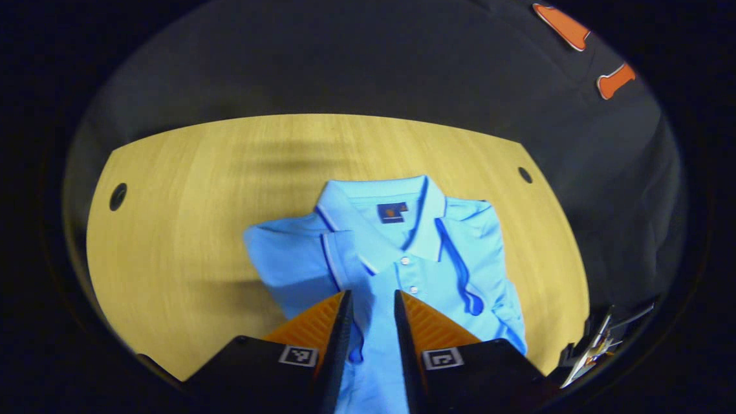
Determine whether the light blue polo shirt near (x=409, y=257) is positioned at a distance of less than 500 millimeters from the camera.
Yes
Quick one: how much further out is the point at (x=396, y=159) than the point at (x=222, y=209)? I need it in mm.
106
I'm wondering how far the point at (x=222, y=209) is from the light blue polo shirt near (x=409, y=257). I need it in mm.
226
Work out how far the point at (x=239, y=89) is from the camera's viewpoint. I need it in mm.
208
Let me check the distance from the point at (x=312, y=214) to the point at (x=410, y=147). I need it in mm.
207
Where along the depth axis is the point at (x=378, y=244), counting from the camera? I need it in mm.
219
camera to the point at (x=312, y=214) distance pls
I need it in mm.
222
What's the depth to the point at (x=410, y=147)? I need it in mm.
326
